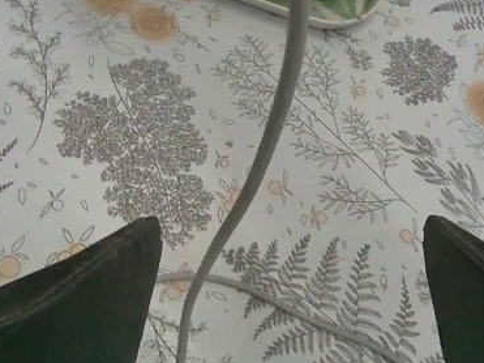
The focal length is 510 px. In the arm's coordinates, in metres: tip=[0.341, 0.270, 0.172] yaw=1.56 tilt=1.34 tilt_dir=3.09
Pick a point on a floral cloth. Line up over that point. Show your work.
Floral cloth: pixel (69, 93)
Going straight down, the gripper lands at: (249, 320)
Offset right in the picture ≈ -0.120 m
Offset up in the picture ≈ 0.136 m
Picture right, in the arm's axes = (cos(yaw), sin(yaw)) = (cos(1.56), sin(1.56)) = (0.011, 1.000)
Picture up, in the arm's axes = (-sin(yaw), cos(yaw)) = (-1.000, 0.011)
Move = offset right * picture right + offset up * picture up = -0.120 * (0.011, 1.000) + 0.136 * (-1.000, 0.011) = (-0.137, -0.119) m
Target = tip + move = (0.341, 0.270) + (-0.137, -0.119) = (0.204, 0.151) m
Length of the move = sqrt((-0.137)^2 + (-0.119)^2) = 0.181 m
Lined up before the move (within 0.02 m)? 0.181 >= 0.02, so no
